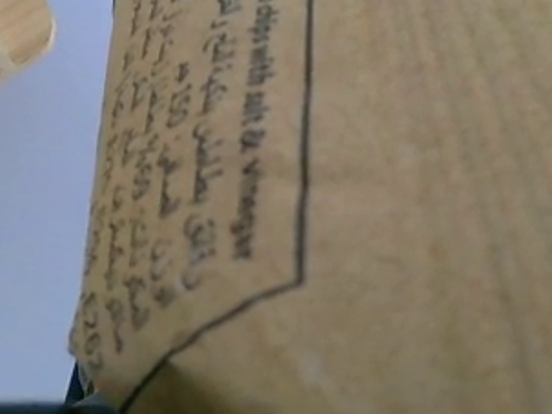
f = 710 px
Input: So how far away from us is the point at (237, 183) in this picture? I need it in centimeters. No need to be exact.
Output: 7 cm
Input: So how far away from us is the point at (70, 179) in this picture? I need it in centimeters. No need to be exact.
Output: 79 cm
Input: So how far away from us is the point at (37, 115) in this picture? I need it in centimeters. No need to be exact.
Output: 80 cm
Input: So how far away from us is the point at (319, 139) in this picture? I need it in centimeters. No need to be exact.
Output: 7 cm
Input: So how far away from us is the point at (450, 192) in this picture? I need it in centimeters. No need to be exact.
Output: 6 cm
